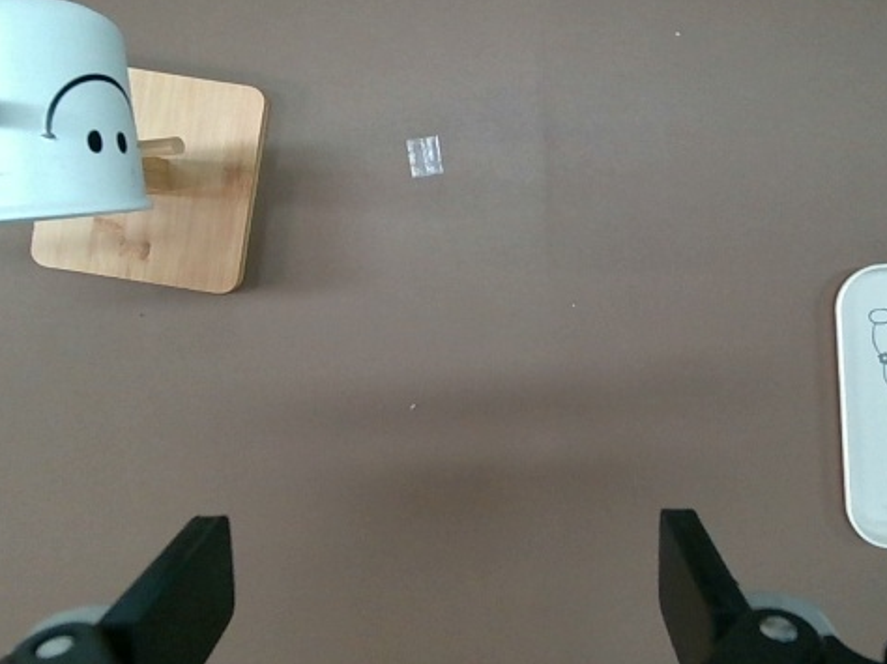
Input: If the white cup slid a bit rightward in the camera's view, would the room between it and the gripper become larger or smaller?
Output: smaller
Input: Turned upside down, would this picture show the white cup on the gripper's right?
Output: yes
